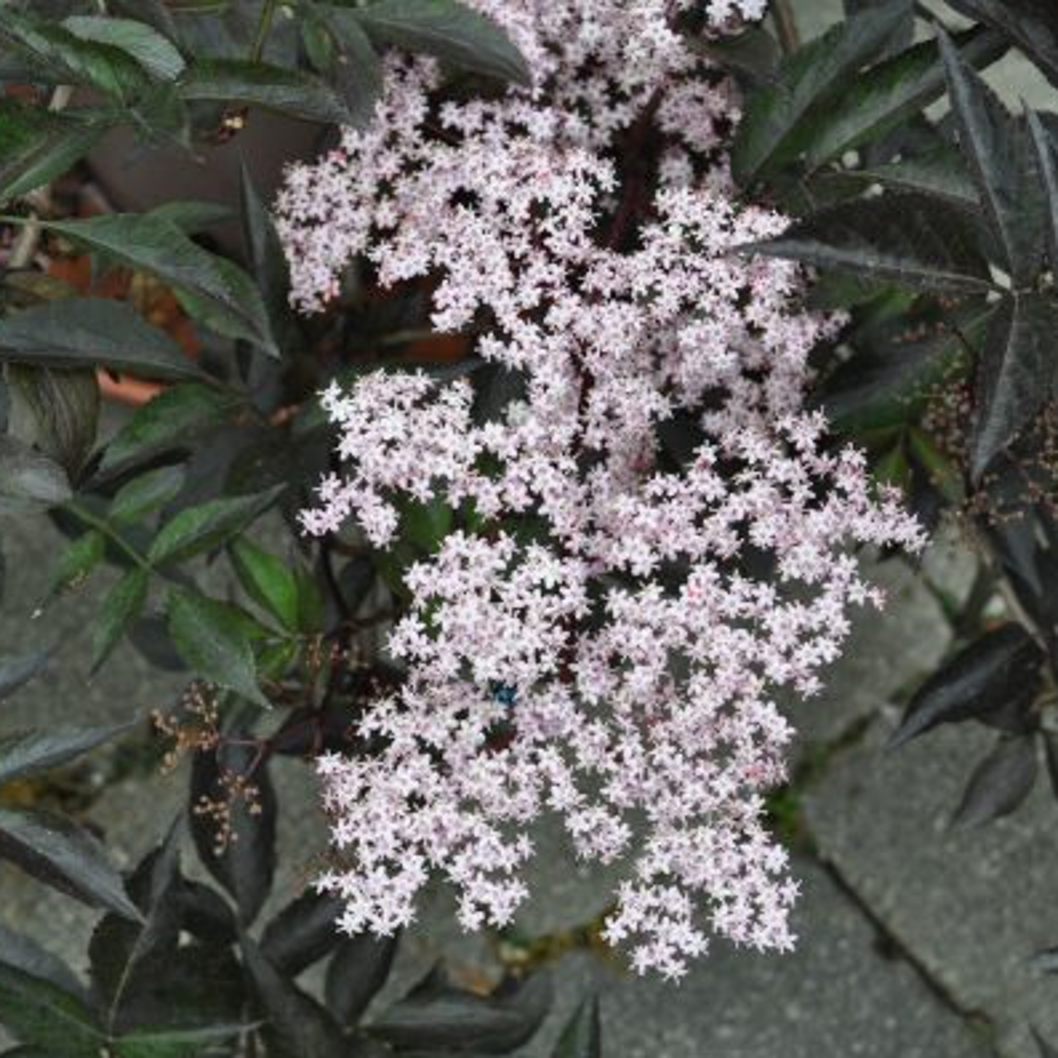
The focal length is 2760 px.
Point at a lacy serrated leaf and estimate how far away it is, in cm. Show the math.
Position in the image: (179, 270)
Edges: (49, 222), (270, 326)
Apparent size = √((270 − 49)² + (326 − 222)²) = 244 px
Actual size ≈ 8.2 cm
Depth = focal length × actual size / apparent size = 2760 × 8.2 / 244 = 92.8 cm
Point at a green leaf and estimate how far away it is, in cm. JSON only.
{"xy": [81, 339], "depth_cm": 95.9}
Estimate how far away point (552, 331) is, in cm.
97.6
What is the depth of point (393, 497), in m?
1.00
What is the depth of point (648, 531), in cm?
97.0
